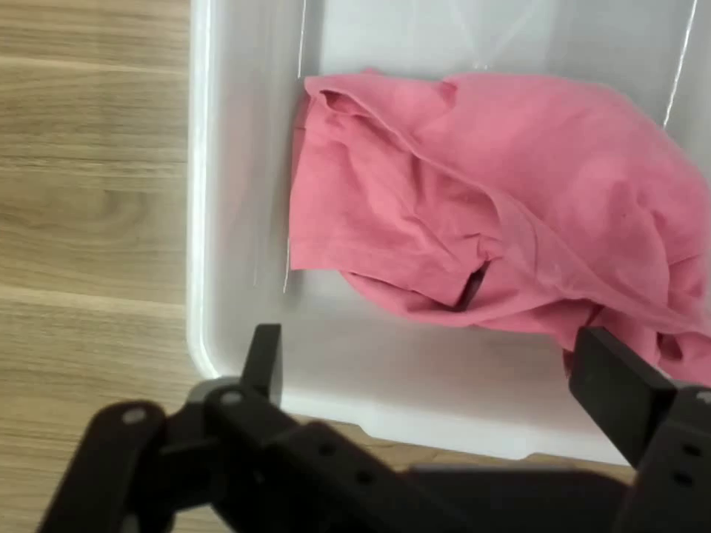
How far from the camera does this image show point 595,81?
304 millimetres

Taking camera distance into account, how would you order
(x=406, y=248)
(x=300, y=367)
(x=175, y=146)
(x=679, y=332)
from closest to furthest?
(x=679, y=332)
(x=406, y=248)
(x=300, y=367)
(x=175, y=146)

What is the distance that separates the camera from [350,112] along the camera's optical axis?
0.29 meters

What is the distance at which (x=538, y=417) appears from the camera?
0.28m

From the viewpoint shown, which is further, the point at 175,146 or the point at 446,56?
the point at 175,146

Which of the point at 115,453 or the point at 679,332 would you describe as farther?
the point at 679,332

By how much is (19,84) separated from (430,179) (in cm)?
27.1

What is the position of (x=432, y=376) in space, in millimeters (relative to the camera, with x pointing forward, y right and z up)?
(306, 43, -62)

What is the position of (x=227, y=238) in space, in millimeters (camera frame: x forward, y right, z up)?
(274, -65, 14)

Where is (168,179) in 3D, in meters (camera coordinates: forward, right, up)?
(0.346, -0.121, 0.056)

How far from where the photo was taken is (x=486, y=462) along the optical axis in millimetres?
278

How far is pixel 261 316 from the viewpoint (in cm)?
33.2

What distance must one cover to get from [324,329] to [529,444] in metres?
0.14

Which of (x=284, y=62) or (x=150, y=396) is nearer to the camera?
(x=284, y=62)

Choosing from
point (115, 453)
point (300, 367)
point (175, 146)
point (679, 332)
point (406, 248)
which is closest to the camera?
point (115, 453)

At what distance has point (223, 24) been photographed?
235mm

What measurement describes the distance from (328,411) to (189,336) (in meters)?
0.08

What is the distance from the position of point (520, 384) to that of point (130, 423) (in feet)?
0.79

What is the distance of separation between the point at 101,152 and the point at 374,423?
0.24 meters

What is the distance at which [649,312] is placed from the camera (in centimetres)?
23.4

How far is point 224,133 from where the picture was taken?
9.99 inches

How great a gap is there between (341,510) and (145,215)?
12.44 inches

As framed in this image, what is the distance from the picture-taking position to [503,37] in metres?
0.30
